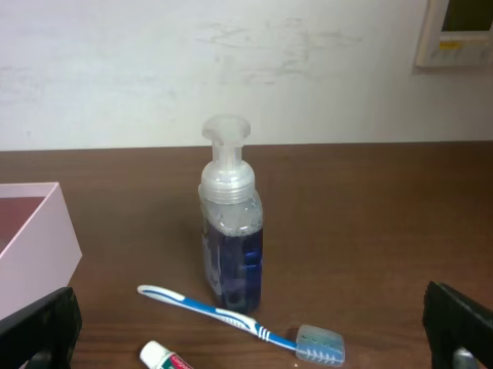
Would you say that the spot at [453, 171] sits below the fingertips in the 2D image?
No.
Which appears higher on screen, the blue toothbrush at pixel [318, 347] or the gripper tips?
The gripper tips are higher in the image.
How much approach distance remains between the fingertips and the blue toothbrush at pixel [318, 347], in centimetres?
Still 10.5 centimetres.
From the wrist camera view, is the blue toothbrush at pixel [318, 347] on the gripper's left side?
no
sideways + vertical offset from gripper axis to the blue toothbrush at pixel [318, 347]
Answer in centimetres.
Move 5.9 centimetres to the right and 14.6 centimetres down.
